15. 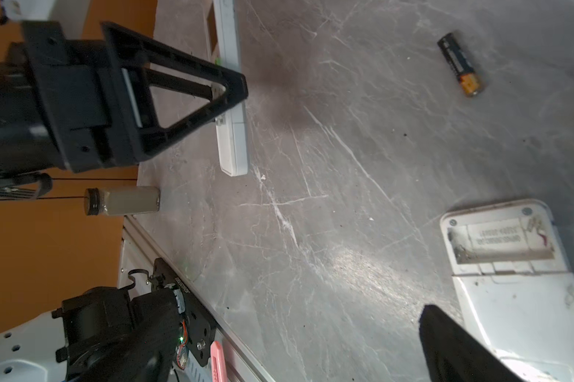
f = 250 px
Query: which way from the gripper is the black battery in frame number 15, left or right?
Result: right
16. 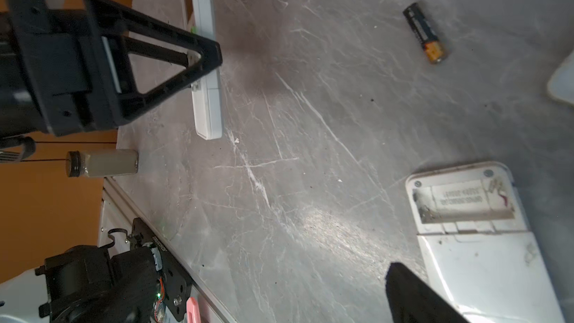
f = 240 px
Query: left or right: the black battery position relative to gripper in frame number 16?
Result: right
